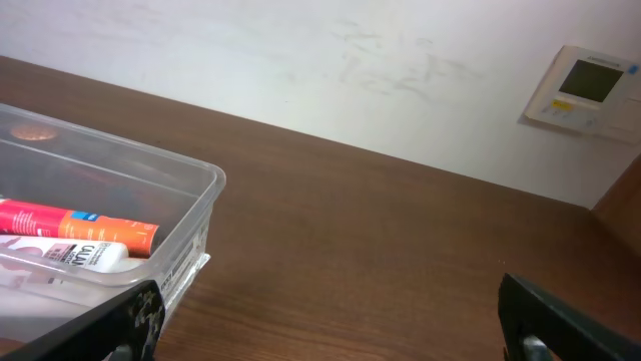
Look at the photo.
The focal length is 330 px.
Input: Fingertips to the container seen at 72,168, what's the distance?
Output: approx 29.0 cm
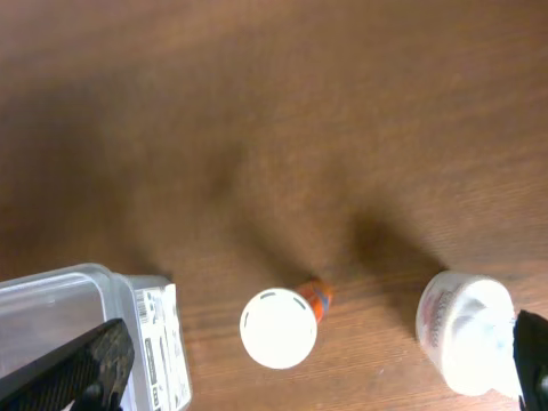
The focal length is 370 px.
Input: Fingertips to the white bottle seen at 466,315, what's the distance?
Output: approx 12.4 cm
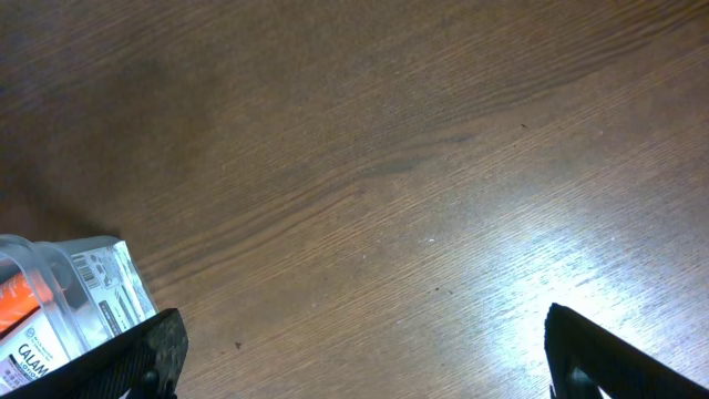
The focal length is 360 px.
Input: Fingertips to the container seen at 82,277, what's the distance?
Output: approx 19.8 cm
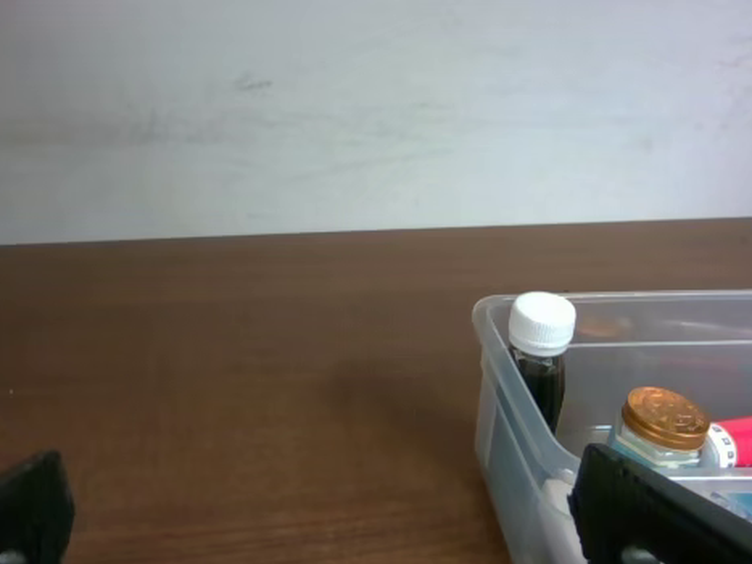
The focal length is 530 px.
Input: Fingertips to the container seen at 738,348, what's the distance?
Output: approx 32.7 cm
